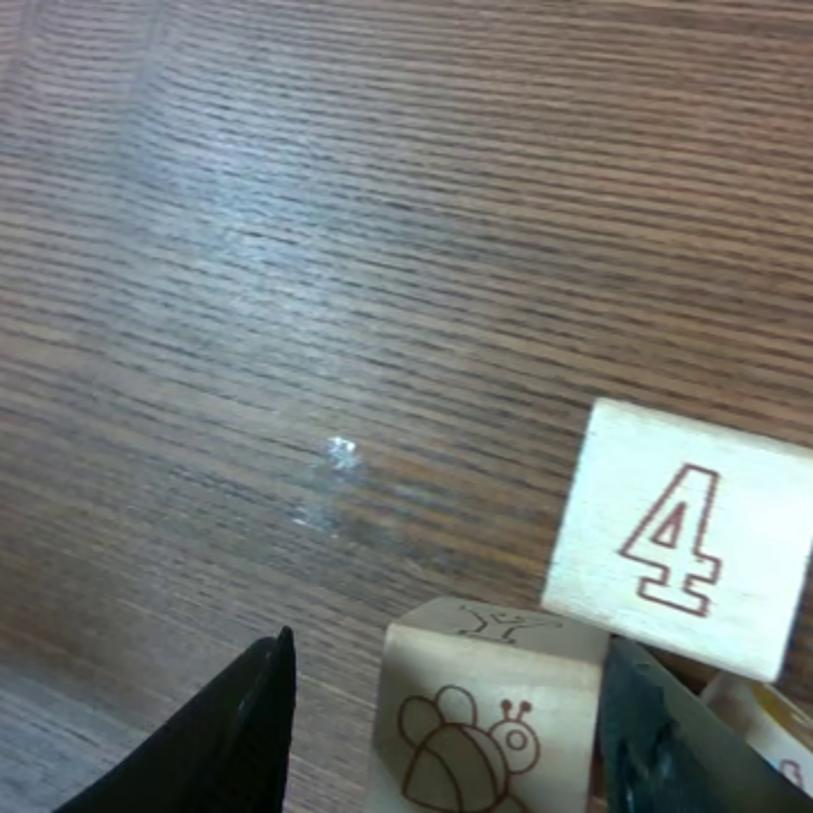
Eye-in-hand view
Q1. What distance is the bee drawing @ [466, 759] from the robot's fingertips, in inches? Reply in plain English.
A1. The separation between the fingertips and the bee drawing @ [466, 759] measures 0.5 in.

